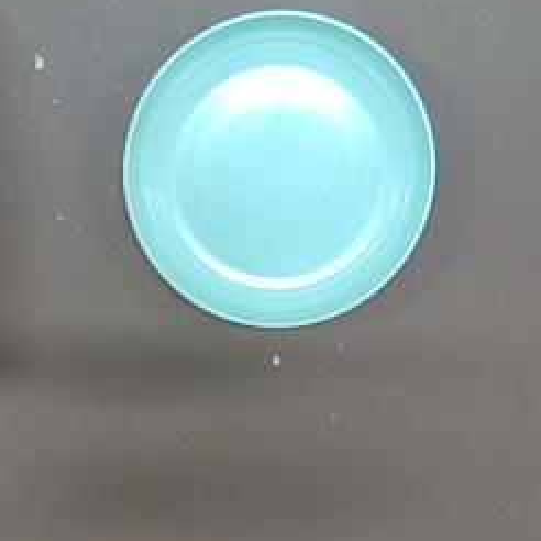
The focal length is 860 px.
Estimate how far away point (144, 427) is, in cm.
61.6
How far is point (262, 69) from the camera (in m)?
0.542
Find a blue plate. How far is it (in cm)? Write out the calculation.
Pixel: (278, 146)
Endpoints: (279, 12), (279, 326)
Span in the image = 326 - 12 = 314 px
Actual span ≈ 19.8 cm
Depth = focal length × actual span / span in the image = 860 × 19.8 / 314 = 54.2 cm
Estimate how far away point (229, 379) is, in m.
0.605
